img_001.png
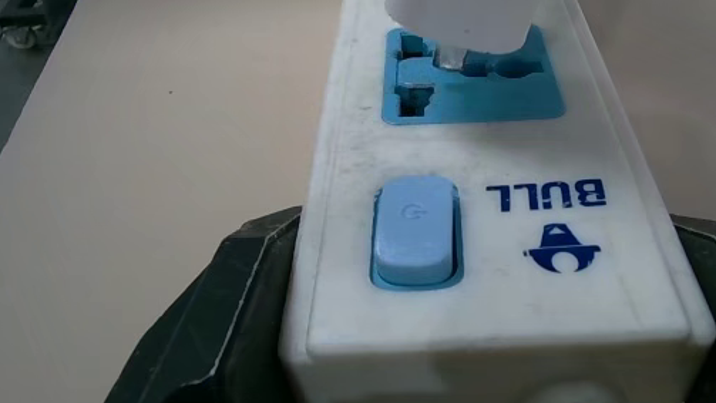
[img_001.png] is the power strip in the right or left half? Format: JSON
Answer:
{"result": "right"}
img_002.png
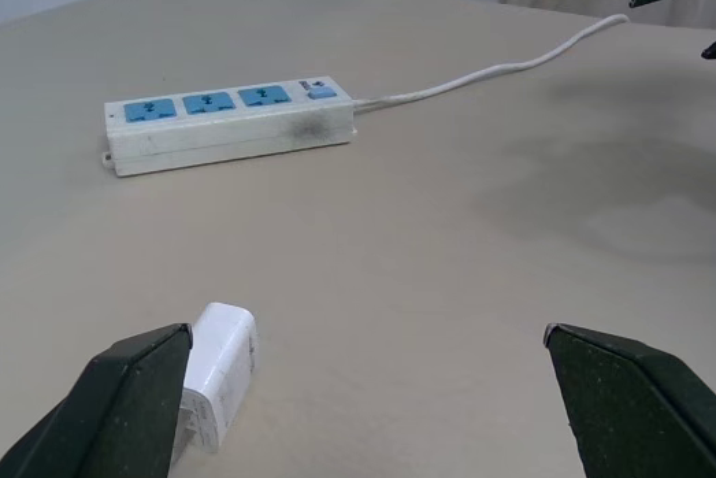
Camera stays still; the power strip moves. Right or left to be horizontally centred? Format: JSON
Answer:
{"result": "right"}
